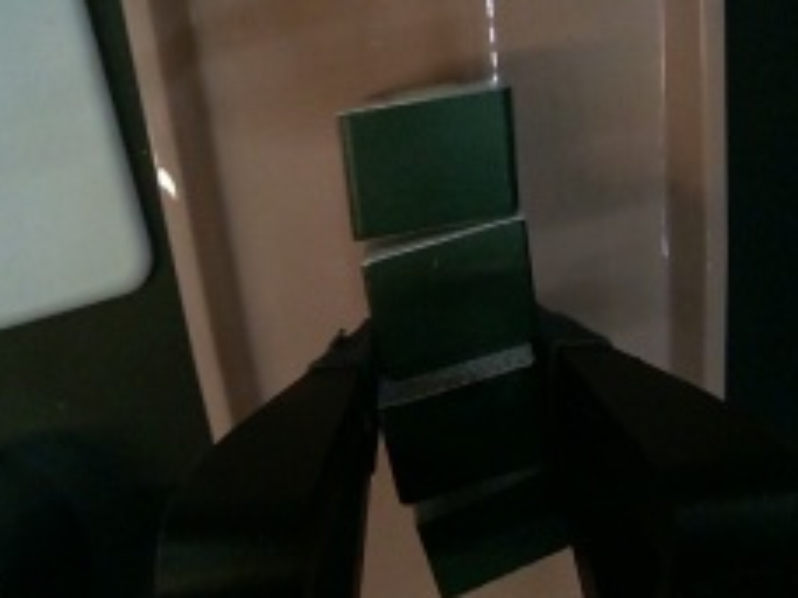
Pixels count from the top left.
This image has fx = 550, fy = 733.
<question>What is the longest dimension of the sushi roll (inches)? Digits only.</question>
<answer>1.3</answer>
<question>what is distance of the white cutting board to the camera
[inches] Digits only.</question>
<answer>5.9</answer>
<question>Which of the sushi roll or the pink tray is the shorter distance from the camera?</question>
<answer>sushi roll</answer>
